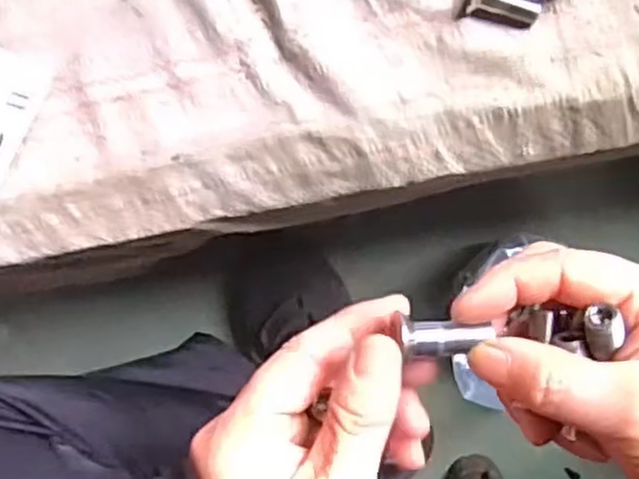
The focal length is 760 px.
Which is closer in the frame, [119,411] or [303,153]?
[303,153]

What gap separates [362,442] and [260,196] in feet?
0.658

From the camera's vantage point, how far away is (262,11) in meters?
0.405

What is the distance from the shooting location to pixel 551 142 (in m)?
0.376

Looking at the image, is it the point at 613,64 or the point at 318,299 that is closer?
the point at 613,64

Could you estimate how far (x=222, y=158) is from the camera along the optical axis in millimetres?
407

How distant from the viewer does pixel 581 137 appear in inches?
14.63

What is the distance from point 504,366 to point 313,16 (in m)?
0.222

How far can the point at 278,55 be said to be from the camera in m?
0.400

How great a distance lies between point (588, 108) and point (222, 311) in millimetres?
434

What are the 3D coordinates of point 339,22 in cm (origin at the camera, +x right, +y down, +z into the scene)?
(1.2, -11.1, 38.8)

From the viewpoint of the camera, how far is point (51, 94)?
17.28 inches

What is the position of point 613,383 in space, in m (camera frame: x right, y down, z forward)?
(0.091, 0.044, 0.225)

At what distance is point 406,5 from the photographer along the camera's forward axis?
37.9 cm

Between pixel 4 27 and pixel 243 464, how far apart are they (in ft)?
1.054

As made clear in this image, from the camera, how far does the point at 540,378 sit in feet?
0.773

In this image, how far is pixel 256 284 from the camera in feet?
2.251

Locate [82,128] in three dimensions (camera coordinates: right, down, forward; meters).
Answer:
(-0.126, -0.061, 0.432)

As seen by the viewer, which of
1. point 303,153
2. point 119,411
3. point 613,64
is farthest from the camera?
point 119,411

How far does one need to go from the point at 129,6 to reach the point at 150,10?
0.040 ft

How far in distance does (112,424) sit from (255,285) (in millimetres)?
267

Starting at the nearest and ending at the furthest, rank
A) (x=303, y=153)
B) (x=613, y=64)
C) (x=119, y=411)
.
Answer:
(x=613, y=64), (x=303, y=153), (x=119, y=411)
